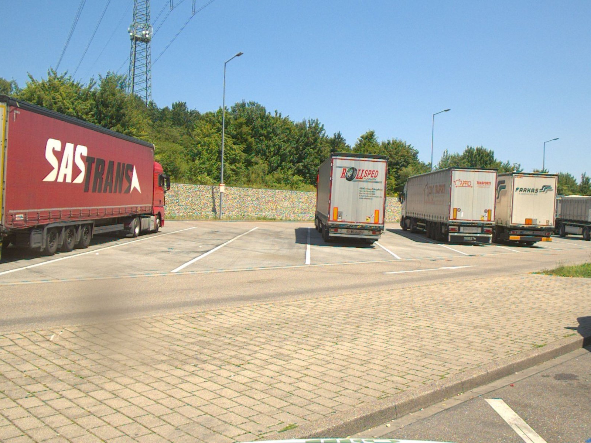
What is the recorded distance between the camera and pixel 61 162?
711 inches

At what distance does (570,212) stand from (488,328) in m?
46.0

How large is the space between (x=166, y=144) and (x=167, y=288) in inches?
1541

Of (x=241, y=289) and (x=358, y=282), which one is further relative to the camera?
(x=358, y=282)

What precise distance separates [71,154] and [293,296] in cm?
1093

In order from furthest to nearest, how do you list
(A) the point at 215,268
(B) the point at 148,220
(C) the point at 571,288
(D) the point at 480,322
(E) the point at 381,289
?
(B) the point at 148,220
(A) the point at 215,268
(C) the point at 571,288
(E) the point at 381,289
(D) the point at 480,322

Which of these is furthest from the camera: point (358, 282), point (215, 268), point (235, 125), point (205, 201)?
point (235, 125)

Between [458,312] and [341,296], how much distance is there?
6.54ft

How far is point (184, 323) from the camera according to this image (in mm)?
7531

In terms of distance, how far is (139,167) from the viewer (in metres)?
26.2

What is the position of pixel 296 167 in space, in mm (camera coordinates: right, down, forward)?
(67, -5042, 58888)

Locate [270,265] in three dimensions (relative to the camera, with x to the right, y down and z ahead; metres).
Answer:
(-0.76, 1.28, 18.03)

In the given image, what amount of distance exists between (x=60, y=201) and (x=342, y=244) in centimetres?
1322

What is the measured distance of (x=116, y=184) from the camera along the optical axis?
23.0m

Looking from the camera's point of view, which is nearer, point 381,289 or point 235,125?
point 381,289

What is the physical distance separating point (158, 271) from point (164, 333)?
29.8 feet

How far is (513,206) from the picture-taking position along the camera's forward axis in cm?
3270

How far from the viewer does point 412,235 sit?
38.5m

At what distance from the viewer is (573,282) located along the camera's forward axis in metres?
13.0

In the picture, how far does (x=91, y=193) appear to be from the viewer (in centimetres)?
2055

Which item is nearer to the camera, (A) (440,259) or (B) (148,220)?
(A) (440,259)

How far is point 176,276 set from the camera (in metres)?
14.6

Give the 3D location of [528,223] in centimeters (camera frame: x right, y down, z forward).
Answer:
(1295, 13, 3271)
